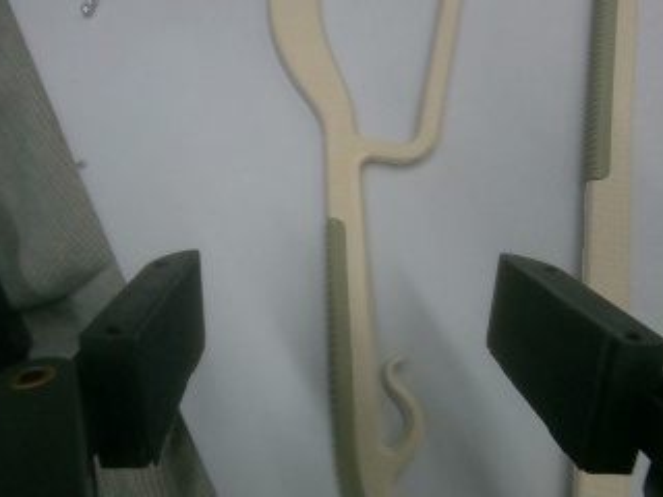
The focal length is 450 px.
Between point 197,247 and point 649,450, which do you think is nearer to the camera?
point 649,450

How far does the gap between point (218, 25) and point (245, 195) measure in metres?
0.07

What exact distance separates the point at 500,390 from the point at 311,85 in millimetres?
113

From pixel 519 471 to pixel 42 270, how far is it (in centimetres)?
20.5

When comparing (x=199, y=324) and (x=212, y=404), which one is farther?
(x=212, y=404)

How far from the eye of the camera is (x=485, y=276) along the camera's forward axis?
0.449 ft

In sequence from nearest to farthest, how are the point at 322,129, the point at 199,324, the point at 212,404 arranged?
the point at 199,324 → the point at 212,404 → the point at 322,129

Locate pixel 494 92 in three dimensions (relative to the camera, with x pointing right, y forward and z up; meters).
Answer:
(0.054, 0.154, 0.052)

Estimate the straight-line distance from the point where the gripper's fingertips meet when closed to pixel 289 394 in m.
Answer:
0.04

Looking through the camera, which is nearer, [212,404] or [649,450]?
[649,450]

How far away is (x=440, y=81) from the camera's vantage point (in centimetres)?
15.4

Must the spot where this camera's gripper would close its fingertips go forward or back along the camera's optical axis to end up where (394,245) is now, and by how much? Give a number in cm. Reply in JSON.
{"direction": "forward", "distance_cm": 2.8}

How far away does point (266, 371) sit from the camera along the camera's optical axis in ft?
0.43

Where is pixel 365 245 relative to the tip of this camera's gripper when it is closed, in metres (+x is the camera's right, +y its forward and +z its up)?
(0.008, 0.027, 0.008)

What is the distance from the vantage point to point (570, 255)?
5.42 inches

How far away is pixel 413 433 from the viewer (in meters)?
0.12

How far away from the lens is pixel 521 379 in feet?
0.29

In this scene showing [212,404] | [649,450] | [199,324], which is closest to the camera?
[649,450]

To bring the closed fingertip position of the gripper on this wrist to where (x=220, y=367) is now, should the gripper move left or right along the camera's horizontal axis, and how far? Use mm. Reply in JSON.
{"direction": "left", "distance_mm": 35}

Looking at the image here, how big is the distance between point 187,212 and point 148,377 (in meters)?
0.09

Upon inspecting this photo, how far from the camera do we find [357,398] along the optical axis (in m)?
0.12

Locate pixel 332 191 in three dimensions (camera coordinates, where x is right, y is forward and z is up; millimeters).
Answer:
(0, 144, 18)

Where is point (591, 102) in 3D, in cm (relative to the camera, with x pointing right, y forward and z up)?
(8.4, 15.0, 4.7)

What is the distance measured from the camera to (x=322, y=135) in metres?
0.15

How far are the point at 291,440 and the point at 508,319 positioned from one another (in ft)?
0.23

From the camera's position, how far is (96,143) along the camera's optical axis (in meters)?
0.15

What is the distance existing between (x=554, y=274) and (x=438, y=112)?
0.271 ft
